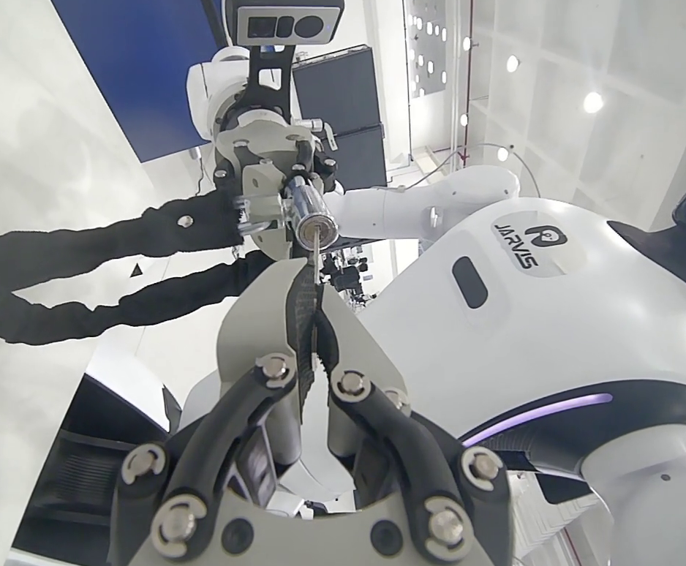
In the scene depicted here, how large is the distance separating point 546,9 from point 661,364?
567.1 cm

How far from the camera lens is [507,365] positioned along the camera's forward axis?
306 millimetres

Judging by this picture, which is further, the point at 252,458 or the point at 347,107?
the point at 347,107

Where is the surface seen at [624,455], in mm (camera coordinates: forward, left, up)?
(272, -220, -134)

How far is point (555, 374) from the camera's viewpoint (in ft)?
0.937

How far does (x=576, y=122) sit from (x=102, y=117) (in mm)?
5507

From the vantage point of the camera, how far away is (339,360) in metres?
0.098

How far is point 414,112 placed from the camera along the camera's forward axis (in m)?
6.328

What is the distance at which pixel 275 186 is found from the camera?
18.8 cm

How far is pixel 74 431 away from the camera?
0.669 m

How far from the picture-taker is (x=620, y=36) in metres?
3.522

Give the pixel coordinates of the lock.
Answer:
(300, 198)

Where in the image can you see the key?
(317, 257)

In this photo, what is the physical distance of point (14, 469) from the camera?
0.245 metres

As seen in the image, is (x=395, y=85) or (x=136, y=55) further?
(x=395, y=85)

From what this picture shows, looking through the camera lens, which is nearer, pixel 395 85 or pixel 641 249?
pixel 641 249

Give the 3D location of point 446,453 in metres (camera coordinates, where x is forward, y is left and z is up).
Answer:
(0.079, -0.023, -0.038)

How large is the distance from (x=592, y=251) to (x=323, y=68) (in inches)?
146.01

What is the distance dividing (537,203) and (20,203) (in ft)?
1.735
